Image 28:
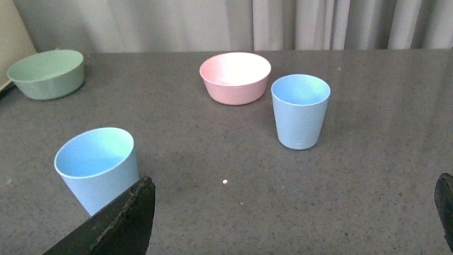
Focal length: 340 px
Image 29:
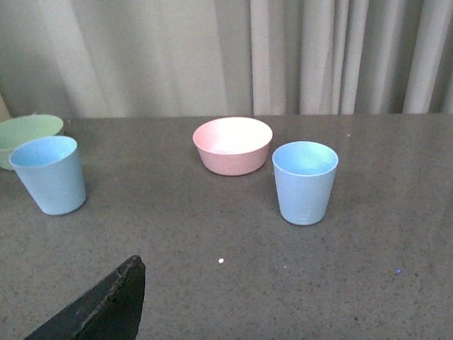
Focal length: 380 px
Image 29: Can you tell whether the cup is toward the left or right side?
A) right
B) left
A
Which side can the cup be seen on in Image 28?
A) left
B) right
B
